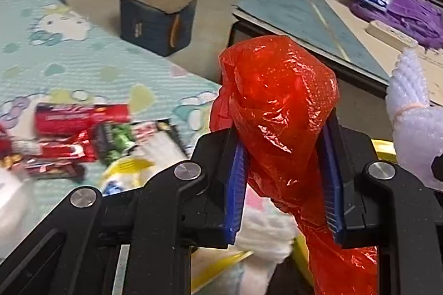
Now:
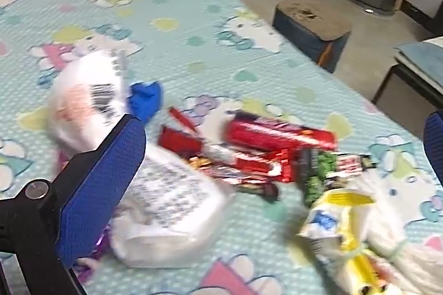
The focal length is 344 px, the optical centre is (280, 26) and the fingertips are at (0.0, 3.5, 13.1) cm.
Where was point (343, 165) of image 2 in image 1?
[139, 133]
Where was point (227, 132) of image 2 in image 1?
[36, 126]
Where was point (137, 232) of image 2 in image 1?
out of view
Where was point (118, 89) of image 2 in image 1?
out of view
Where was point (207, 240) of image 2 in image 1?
[17, 225]
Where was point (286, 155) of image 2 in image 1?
[86, 135]
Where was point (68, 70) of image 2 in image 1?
out of view
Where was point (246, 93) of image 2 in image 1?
[54, 85]
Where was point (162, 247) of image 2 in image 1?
out of view
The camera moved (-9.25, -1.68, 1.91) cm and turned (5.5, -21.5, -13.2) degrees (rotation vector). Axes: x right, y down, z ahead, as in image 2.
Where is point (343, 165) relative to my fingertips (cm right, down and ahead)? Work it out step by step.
Same point in image 1: (139, 133)
Lens distortion: too large to triangulate
Depth ≈ 27.9 cm
Right of the camera ≈ 5.5 cm
Down from the camera ≈ 12.1 cm
From the fingertips = (right, down, depth) − fingertips = (5.5, 12.1, 27.9) − (0.0, 3.5, 13.1) = (5.5, 8.6, 14.8) cm
If I closed now, would that point be between the fingertips? no
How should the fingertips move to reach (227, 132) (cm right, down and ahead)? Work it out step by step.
Same point in image 1: (36, 126)
Lens distortion: too large to triangulate
Depth ≈ 28.4 cm
Right of the camera ≈ -4.5 cm
Down from the camera ≈ 9.2 cm
From the fingertips = (right, down, depth) − fingertips = (-4.5, 9.2, 28.4) − (0.0, 3.5, 13.1) = (-4.5, 5.7, 15.3) cm
If I closed now, would that point be between the fingertips? no
